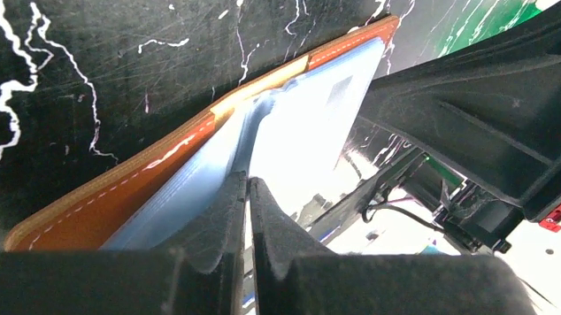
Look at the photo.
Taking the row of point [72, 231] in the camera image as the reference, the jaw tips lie above it.
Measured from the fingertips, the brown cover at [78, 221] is 0.069 m away.
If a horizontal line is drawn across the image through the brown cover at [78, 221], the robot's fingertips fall above it.
